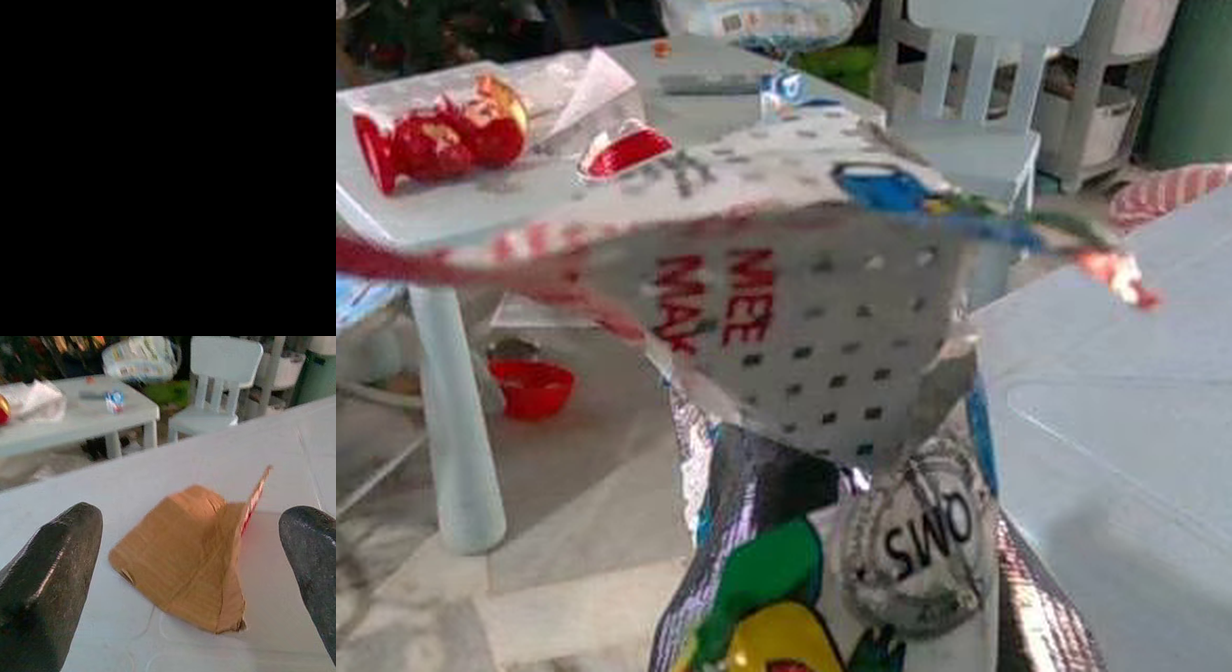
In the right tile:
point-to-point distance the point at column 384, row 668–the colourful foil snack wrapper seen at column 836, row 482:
44.5 inches
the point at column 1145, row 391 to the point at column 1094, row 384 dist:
0.6 inches
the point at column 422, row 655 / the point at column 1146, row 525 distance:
40.7 inches
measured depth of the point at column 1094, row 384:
10.0 inches
